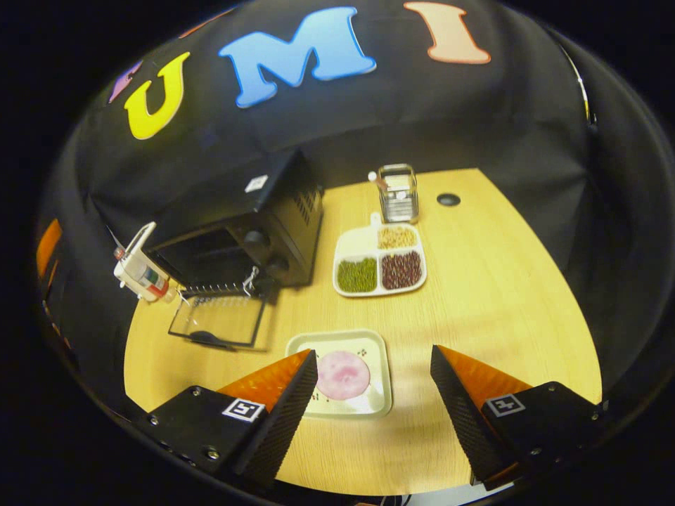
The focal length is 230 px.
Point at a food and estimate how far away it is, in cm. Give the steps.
Location: (356, 273)
Endpoints: (337, 274), (376, 274)
Apparent size = 376 - 337 = 39 px
Real size ≈ 6.9 cm
Depth = focal length * real size / apparent size = 230 * 6.9 / 39 = 40.7 cm
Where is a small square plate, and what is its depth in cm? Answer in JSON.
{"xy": [359, 341], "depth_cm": 31.1}
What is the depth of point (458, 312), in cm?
30.8
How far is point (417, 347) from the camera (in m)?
0.286
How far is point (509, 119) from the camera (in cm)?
40.6
